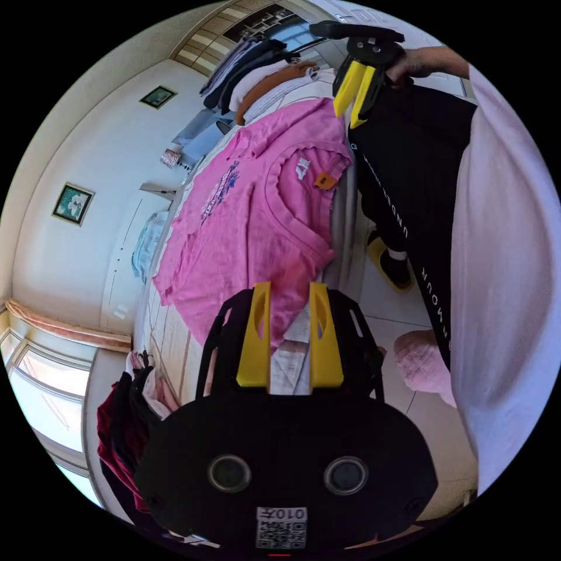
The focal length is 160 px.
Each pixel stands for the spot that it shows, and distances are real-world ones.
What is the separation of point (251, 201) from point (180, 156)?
8.571 ft

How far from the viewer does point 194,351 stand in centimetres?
22.3

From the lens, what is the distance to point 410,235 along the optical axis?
0.161 metres

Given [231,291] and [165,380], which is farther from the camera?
[165,380]

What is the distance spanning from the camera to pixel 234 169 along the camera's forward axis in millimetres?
310

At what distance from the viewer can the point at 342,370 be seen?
64 millimetres

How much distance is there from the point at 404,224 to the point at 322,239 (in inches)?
4.54

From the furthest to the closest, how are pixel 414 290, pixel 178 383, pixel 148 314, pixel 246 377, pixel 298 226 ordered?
1. pixel 148 314
2. pixel 414 290
3. pixel 178 383
4. pixel 298 226
5. pixel 246 377

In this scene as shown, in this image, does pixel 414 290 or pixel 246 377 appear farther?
pixel 414 290

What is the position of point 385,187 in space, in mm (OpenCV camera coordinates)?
(154, -147, 189)

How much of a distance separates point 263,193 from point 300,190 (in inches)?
2.01

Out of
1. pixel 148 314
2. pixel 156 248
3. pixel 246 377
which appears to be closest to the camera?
pixel 246 377

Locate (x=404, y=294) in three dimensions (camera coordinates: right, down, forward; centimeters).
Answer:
(48.5, 3.3, 54.8)

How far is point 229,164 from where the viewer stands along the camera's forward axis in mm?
350

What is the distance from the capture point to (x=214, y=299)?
0.208 metres

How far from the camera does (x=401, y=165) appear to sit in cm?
14.8

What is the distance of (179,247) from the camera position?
437 millimetres

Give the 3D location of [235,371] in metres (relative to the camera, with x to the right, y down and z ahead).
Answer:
(-0.020, 0.037, 0.064)

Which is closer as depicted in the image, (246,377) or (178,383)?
(246,377)

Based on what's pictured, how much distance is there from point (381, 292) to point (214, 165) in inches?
33.68

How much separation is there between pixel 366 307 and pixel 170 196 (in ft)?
8.337

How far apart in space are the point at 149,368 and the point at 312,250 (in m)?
0.480

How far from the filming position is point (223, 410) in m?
0.046
